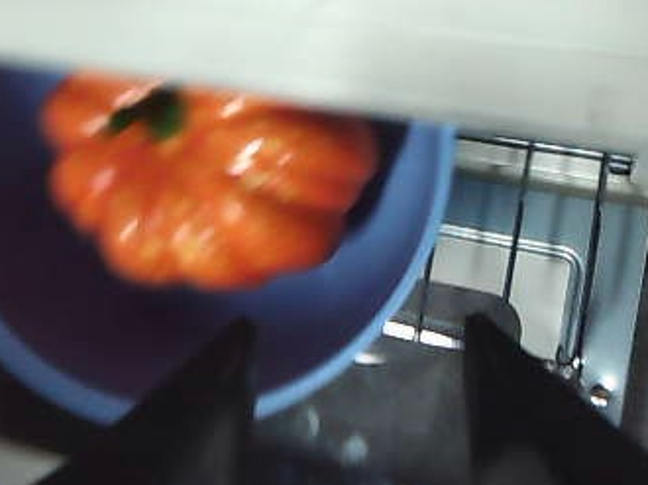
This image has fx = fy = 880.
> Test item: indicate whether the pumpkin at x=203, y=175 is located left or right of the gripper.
left
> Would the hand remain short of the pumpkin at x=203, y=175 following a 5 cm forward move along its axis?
yep
